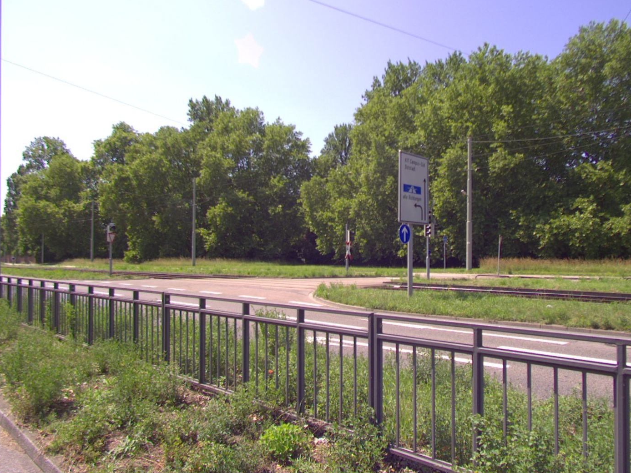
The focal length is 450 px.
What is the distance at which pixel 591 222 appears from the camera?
115 feet

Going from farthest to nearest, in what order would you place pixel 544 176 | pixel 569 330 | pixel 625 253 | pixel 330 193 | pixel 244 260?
pixel 244 260, pixel 330 193, pixel 544 176, pixel 625 253, pixel 569 330

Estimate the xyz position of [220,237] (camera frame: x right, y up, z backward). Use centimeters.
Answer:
(-1314, -12, -6431)

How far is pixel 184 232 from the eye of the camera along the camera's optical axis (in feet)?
219

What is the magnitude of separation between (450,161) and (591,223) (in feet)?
42.5

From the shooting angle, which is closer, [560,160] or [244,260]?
[560,160]

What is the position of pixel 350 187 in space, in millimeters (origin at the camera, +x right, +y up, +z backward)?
(4125, 5677, -54016)

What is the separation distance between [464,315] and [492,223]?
33.7 metres

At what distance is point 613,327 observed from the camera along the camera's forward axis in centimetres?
892

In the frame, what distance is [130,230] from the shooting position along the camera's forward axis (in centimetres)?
7925

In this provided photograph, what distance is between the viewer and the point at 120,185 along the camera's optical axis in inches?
2679

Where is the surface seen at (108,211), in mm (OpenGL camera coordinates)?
(-30408, 3562, -69286)

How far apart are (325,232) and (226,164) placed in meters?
22.2

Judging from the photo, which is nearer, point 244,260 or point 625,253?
point 625,253

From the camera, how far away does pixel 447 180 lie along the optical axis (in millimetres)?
41628

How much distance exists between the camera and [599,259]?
123ft

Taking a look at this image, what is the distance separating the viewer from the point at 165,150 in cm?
7269

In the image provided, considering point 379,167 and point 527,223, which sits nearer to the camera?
point 527,223

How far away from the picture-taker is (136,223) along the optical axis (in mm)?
68952

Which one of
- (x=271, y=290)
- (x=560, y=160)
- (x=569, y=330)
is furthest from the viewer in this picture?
(x=560, y=160)

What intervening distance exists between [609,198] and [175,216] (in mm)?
53642

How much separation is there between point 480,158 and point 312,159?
3474 centimetres

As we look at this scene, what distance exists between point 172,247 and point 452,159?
4341 cm
